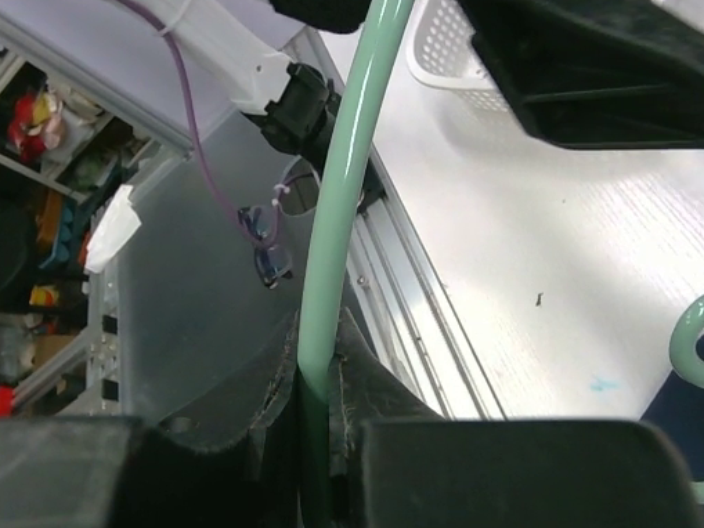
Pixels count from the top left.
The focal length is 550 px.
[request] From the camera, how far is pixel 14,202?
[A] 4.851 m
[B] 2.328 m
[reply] B
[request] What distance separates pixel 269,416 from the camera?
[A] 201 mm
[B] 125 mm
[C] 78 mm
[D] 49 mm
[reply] C
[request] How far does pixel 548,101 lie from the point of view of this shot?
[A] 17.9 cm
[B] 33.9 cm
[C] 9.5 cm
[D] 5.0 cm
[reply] A
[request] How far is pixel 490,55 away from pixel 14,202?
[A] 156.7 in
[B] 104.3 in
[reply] B
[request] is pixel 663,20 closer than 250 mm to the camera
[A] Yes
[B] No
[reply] A
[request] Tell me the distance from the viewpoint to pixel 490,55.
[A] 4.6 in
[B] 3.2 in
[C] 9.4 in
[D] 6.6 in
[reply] D
